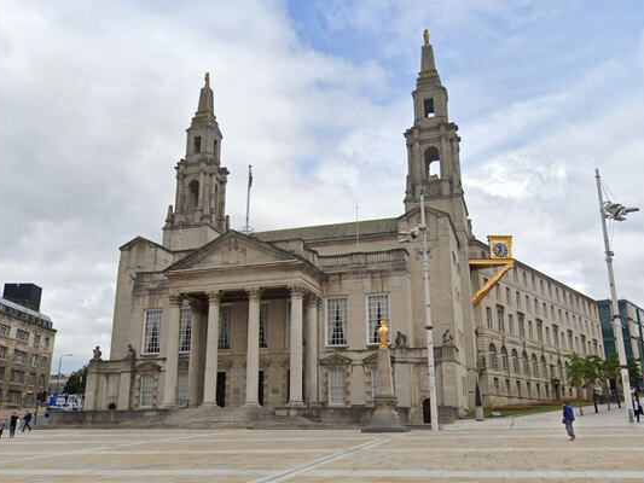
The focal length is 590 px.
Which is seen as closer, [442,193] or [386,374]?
[386,374]

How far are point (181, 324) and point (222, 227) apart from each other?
1633 centimetres

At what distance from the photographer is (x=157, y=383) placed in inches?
1794

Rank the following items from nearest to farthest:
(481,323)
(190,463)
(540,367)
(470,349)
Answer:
(190,463) < (470,349) < (481,323) < (540,367)

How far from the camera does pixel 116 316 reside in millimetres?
50660

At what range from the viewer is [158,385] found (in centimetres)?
4543

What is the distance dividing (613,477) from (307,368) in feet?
104

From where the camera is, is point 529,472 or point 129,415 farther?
point 129,415

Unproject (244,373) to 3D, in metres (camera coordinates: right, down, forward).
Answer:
(-5.72, 9.78, 43.57)

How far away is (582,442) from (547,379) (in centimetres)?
5929

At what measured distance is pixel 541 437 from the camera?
2174 centimetres

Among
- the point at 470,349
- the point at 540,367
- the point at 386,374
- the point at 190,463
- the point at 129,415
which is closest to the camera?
the point at 190,463

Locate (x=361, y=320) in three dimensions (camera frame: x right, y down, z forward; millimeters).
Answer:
(2875, 5721, 42790)

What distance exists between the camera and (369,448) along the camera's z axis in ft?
59.6

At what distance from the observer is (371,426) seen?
2792cm

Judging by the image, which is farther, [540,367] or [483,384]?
[540,367]

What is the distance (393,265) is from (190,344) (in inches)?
655

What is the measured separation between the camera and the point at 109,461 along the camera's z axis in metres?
15.9

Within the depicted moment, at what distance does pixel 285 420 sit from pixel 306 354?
310 inches

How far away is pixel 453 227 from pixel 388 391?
81.2 ft

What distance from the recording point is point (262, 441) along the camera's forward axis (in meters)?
23.3

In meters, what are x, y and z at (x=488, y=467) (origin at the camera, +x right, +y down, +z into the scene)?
(3.48, 4.73, 12.43)

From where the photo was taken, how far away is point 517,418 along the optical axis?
39413 mm
